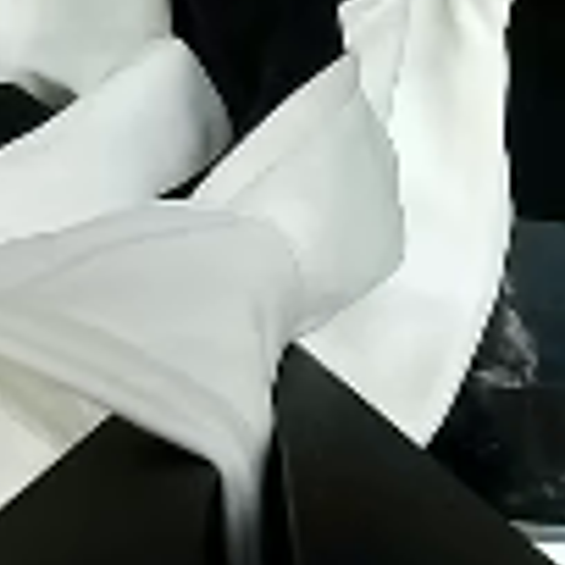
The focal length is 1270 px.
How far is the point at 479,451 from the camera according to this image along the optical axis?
391 millimetres

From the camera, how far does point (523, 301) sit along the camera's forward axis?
1.238ft

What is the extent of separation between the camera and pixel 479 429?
1.277ft

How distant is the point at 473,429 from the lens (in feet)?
1.277

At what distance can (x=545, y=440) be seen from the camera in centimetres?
39.0

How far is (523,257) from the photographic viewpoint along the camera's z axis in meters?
0.372

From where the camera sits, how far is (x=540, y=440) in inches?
15.36
